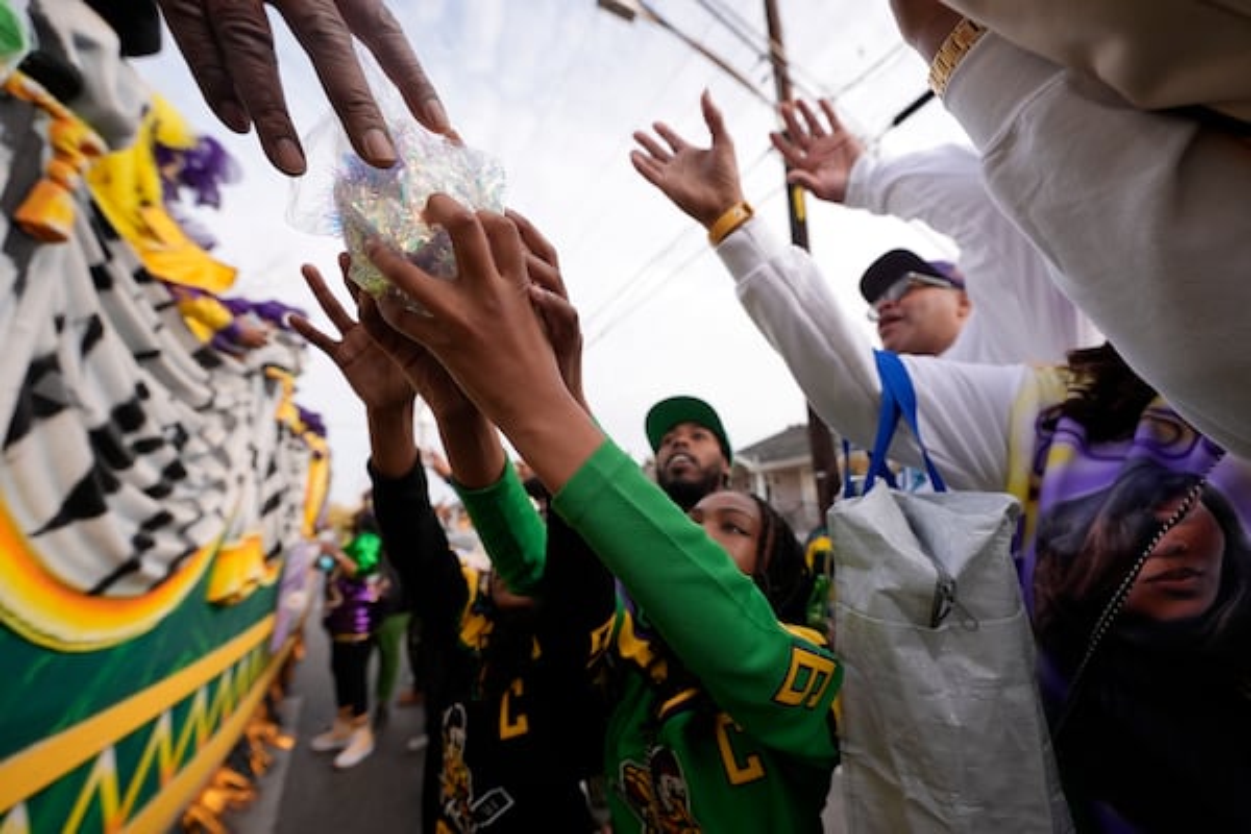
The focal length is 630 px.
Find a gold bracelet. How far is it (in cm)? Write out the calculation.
Location: (953, 53)
Opposite edges: (930, 88), (972, 21)
Size in pixels = √((972 - 930)² + (88 - 21)²) = 79 px
Actual size ≈ 5.4 cm
Depth = focal length × actual size / size in pixels = 630 × 5.4 / 79 = 43.1 cm
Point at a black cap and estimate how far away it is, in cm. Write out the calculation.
Location: (903, 267)
Opposite edges: (862, 278), (953, 267)
Size in pixels = √((953 - 862)² + (278 - 267)²) = 92 px
Actual size ≈ 17.1 cm
Depth = focal length × actual size / size in pixels = 630 × 17.1 / 92 = 117.1 cm
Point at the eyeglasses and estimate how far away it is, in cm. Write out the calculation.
Location: (905, 288)
Opposite edges: (866, 313), (941, 278)
Size in pixels = √((941 - 866)² + (313 - 278)²) = 83 px
Actual size ≈ 15.1 cm
Depth = focal length × actual size / size in pixels = 630 × 15.1 / 83 = 114.6 cm
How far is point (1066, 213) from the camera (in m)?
0.39
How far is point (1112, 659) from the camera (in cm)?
54.0
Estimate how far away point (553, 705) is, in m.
0.86
